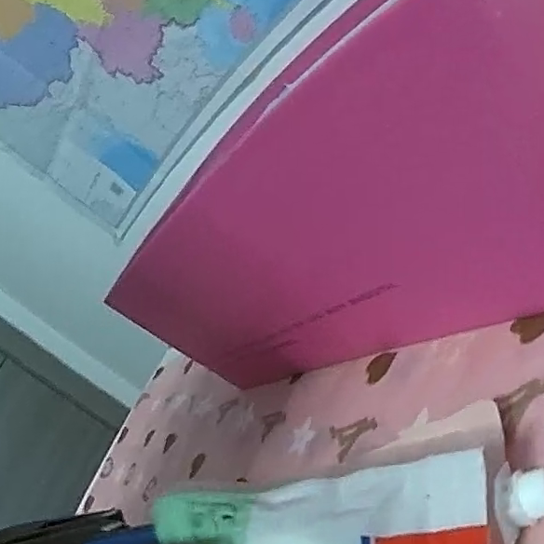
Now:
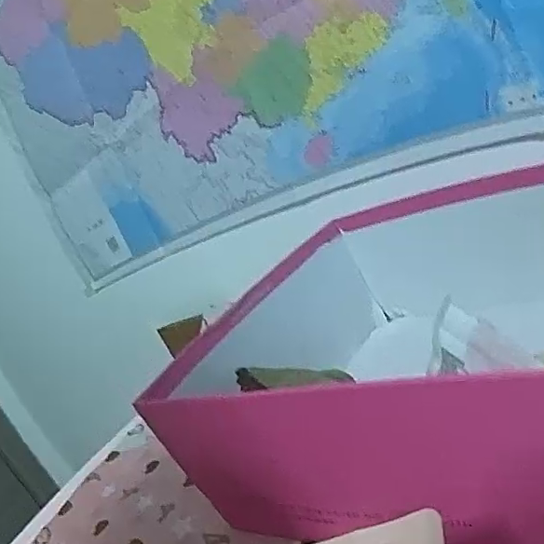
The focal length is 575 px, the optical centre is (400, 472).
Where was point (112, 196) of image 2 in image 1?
[97, 148]
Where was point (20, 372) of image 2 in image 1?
[93, 340]
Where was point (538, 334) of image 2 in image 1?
hidden
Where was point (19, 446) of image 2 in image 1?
[118, 408]
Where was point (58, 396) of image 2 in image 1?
[133, 347]
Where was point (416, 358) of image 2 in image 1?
hidden
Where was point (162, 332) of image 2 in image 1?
hidden
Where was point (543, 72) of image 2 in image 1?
out of view
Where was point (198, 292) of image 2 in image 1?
hidden
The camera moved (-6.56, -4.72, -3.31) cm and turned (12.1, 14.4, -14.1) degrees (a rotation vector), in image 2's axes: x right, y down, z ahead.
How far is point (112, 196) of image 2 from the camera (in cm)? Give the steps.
Match in image 1: (97, 148)
Lens distortion: too large to triangulate
Estimated depth ≈ 53.4 cm
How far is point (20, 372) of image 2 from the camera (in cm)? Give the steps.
Match in image 1: (93, 340)
Lens distortion: too large to triangulate
Estimated depth ≈ 97.4 cm
